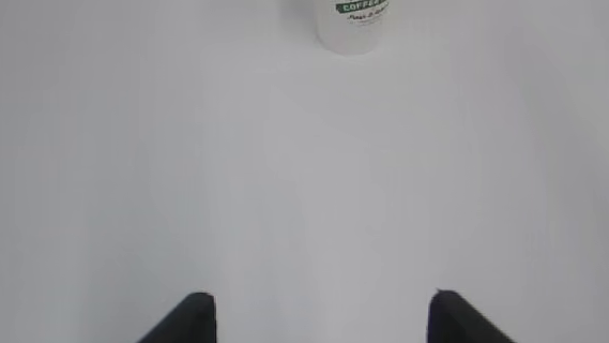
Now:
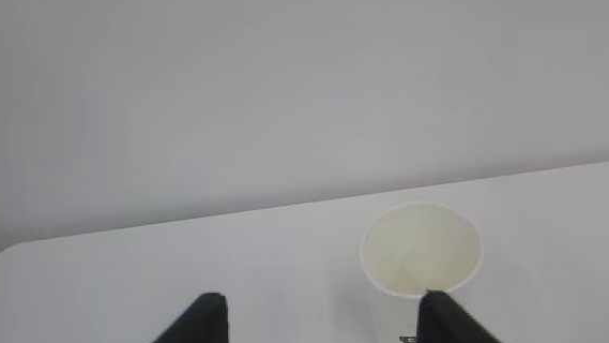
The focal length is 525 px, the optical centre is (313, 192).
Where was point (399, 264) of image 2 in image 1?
out of view
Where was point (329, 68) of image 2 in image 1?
out of view
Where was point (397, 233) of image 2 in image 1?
out of view
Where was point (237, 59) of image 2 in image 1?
out of view
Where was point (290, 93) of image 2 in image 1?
out of view
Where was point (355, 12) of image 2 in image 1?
out of view
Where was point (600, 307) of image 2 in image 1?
[514, 9]
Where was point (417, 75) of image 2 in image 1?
out of view
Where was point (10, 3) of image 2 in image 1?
out of view
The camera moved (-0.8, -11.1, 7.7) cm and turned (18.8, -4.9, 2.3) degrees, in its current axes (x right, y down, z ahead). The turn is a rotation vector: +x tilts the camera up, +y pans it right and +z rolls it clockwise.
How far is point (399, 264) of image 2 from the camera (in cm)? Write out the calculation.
In image 1: out of view, so can't triangulate
Estimated depth ≈ 41.9 cm
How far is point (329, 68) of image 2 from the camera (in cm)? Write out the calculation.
In image 1: out of view, so can't triangulate
Estimated depth ≈ 49.7 cm
